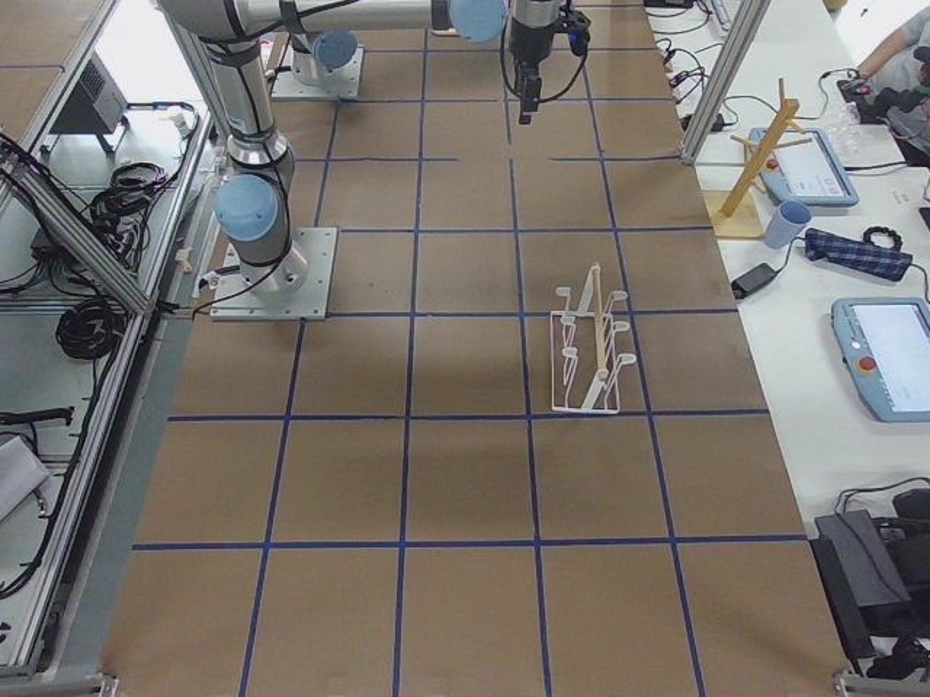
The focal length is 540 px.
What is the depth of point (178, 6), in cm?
70.2
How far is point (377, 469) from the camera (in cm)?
100.9
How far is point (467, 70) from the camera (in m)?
1.61
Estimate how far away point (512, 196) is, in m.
1.34
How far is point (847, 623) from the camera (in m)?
0.88
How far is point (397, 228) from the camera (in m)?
1.30
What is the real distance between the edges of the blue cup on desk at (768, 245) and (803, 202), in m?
0.12
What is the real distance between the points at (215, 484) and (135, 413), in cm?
119.3
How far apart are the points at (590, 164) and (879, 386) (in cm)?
82.6
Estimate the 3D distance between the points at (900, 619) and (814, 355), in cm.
54.3
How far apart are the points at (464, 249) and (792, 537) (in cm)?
87.0
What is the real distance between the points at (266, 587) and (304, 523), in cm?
11.6
